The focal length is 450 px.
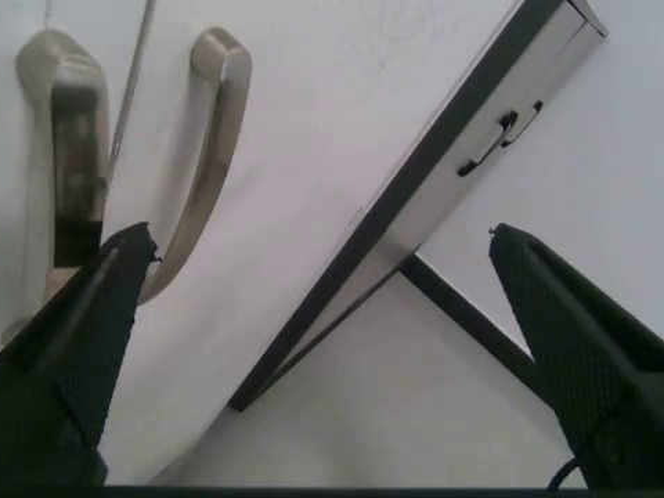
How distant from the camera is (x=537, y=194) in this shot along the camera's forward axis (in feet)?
3.585

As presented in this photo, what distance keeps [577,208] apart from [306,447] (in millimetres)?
786

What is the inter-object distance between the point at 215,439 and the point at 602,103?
3.239 ft

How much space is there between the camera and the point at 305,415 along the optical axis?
2.822ft

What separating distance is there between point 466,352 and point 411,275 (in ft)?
0.833

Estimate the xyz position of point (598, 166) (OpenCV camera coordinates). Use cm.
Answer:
(56.5, -17.7, 102.8)

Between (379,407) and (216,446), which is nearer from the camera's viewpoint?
(216,446)

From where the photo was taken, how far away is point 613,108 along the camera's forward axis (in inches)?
38.22

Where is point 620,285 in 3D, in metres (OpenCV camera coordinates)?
(0.651, 0.083, 1.095)

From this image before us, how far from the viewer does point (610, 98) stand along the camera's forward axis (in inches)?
37.84

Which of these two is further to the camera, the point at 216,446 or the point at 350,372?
the point at 350,372

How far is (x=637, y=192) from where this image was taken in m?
1.011

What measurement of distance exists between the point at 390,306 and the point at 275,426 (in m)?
0.516

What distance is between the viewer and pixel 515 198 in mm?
1117

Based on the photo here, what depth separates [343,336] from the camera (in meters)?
1.055

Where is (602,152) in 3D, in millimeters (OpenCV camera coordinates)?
(566, -203, 1014)

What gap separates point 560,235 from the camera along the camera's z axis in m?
1.121

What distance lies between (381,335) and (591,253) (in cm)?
51.4

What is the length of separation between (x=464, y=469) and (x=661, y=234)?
0.642 metres

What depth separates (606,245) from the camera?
3.500 feet
